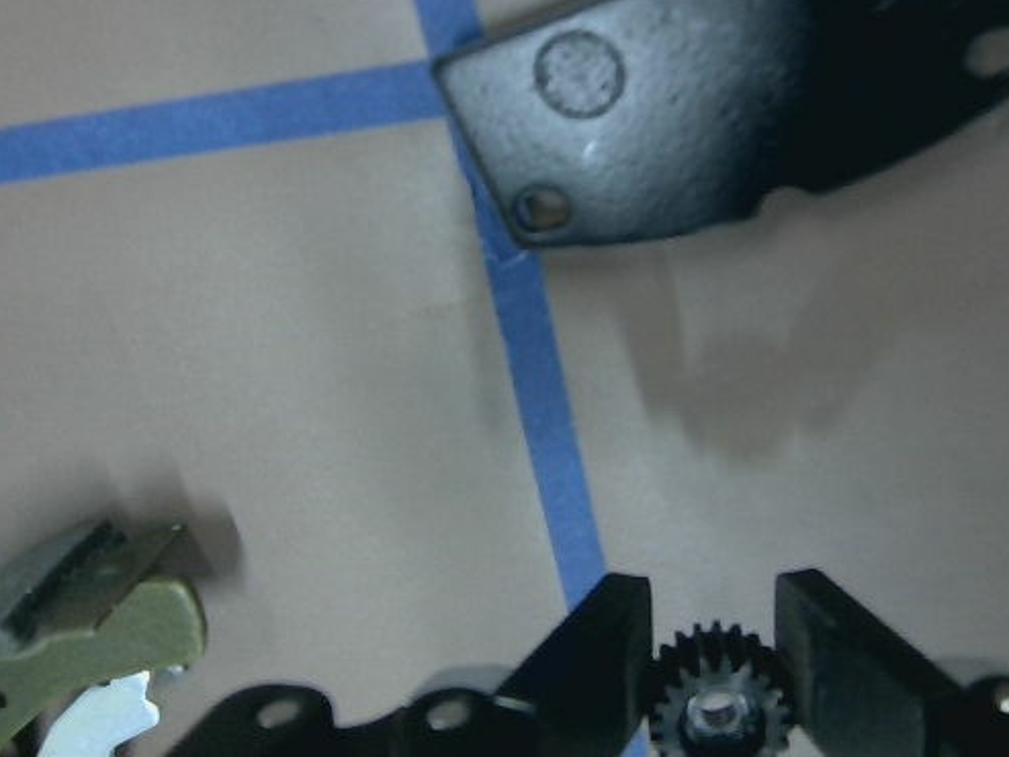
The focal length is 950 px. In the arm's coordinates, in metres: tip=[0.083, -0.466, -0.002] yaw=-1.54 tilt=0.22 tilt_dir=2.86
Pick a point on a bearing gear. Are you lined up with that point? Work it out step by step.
Bearing gear: pixel (719, 680)
Spot straight below the gripper: (709, 610)
Gap right in the image ≈ 0.001 m
Gap up in the image ≈ 0.009 m (measured in the arm's xy plane; from this camera angle, the point appears below the landing spot)
Image right, in the arm's axes = (cos(yaw), sin(yaw)) = (cos(-1.54), sin(-1.54)) = (0.031, -1.000)
Image up, in the arm's axes = (-sin(yaw), cos(yaw)) = (1.000, 0.031)
Move = gap right × image right + gap up × image up = 0.001 × (0.031, -1.000) + 0.009 × (1.000, 0.031) = (0.009, -0.001) m
New position = tip + move = (0.083, -0.466) + (0.009, -0.001) = (0.092, -0.467) m
Distance to move = √(0.009² + (-0.001)²) = 0.009 m
Lined up (within 0.02 m)? 0.009 < 0.02, so yes
